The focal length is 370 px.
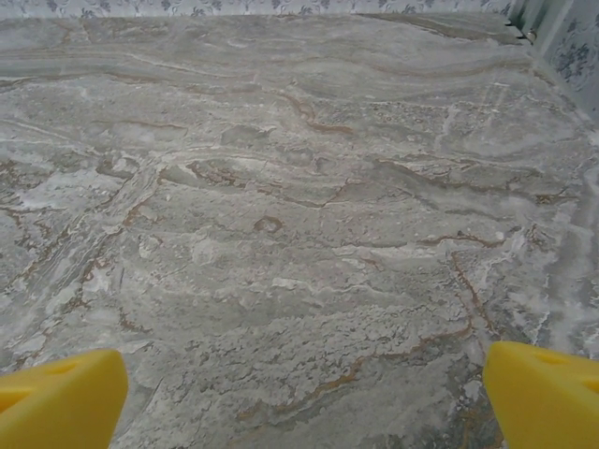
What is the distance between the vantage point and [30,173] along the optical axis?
8.61 inches

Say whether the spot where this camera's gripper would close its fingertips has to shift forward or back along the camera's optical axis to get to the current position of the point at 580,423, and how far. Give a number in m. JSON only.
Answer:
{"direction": "back", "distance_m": 0.030}

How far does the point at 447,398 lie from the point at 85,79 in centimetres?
32.3

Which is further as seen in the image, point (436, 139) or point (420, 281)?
point (436, 139)

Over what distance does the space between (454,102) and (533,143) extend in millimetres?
62

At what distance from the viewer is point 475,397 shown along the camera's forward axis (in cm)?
14.5

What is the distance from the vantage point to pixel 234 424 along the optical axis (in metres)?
0.14

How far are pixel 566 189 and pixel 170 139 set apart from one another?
0.25m

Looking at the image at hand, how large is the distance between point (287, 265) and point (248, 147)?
9.3 centimetres

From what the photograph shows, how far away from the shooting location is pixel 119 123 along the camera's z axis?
249 mm

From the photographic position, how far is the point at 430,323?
0.16 m

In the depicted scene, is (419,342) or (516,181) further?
(516,181)

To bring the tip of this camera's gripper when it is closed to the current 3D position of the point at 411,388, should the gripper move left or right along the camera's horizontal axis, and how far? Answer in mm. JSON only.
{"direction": "right", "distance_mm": 44}

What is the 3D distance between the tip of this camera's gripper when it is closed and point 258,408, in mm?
63

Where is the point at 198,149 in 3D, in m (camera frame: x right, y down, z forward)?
(-0.065, -0.049, 0.234)

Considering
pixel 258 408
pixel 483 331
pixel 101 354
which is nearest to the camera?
pixel 101 354

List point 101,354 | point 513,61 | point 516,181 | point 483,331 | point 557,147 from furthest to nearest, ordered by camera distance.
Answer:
point 513,61, point 557,147, point 516,181, point 483,331, point 101,354

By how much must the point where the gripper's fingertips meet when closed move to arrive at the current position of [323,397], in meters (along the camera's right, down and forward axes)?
(0.008, 0.033, 0.051)

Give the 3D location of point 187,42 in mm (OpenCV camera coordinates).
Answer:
(-100, -162, 322)

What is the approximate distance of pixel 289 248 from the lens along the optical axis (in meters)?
0.19

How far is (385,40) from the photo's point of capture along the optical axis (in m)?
0.33

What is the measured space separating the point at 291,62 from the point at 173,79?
0.315ft

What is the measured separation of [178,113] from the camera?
0.26 meters

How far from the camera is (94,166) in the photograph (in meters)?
0.22

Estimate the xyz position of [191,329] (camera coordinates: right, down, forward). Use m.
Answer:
(-0.048, 0.046, 0.161)

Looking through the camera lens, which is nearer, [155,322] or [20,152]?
[155,322]
